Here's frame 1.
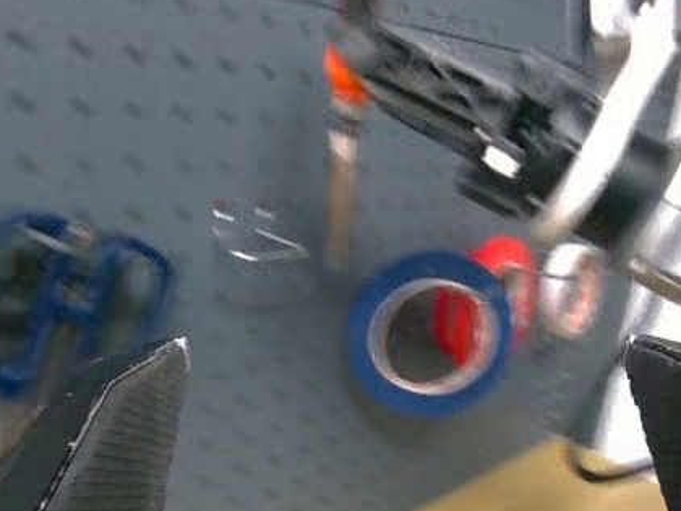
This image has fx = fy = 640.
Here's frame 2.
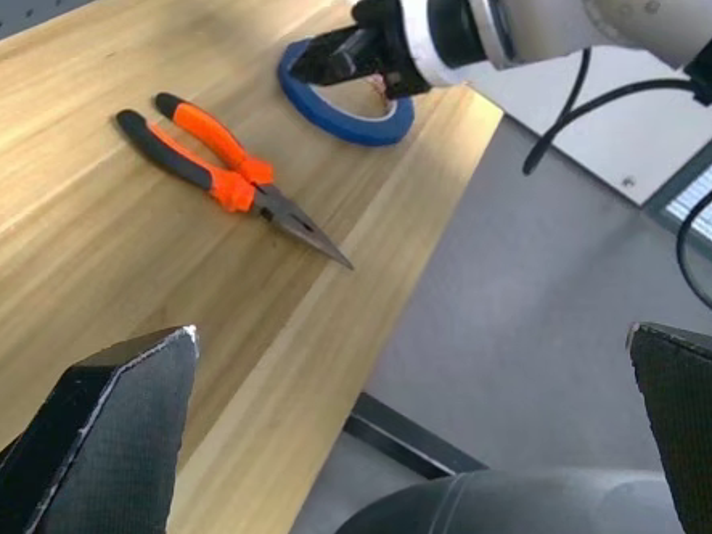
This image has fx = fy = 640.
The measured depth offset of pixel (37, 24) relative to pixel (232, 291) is 5.7 centimeters.
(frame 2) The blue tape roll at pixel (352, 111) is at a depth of 48.5 centimeters.
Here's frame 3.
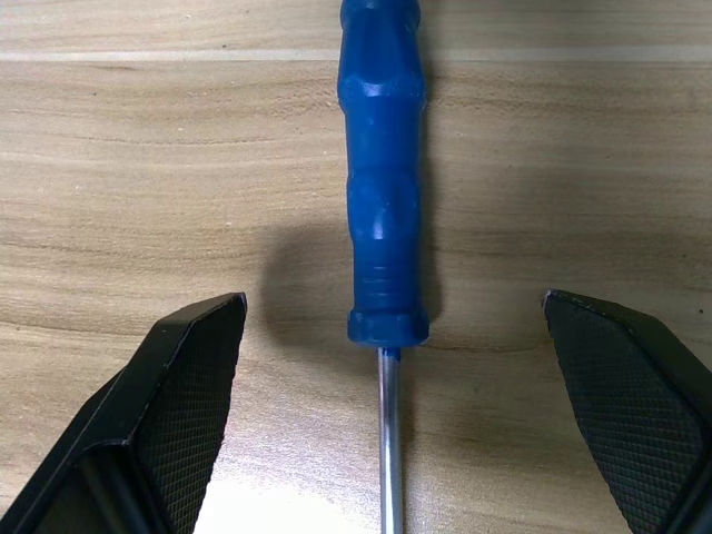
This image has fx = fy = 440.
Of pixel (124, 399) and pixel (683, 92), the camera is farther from pixel (683, 92).
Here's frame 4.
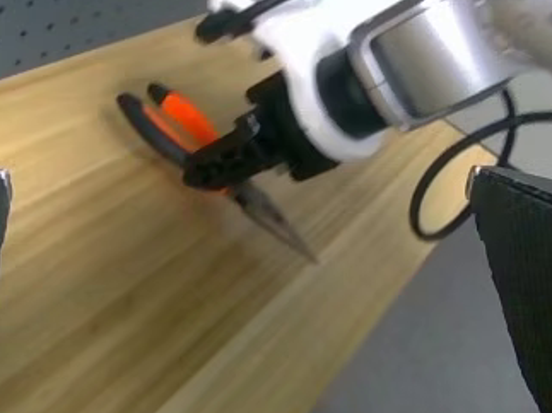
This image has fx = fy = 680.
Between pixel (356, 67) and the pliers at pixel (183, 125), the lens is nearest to pixel (356, 67).
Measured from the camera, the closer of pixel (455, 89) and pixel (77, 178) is pixel (455, 89).
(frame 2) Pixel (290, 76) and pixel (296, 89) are 1.5 centimeters apart.
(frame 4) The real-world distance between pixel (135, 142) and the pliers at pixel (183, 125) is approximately 3.5 centimeters.
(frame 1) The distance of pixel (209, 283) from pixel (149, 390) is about 27.2 centimeters.
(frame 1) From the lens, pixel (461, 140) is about 25.4 centimeters away.
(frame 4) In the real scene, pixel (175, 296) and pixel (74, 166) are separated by 10.5 centimeters, point to point.
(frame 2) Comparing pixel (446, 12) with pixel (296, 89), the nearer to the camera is pixel (446, 12).
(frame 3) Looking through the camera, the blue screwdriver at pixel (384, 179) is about 10.0 centimeters away.
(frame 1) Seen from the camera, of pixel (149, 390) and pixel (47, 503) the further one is pixel (149, 390).
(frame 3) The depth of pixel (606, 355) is 7.7 centimeters.
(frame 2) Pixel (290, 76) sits 47.0 centimeters from the camera.
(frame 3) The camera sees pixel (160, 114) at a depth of 12.5 centimeters.
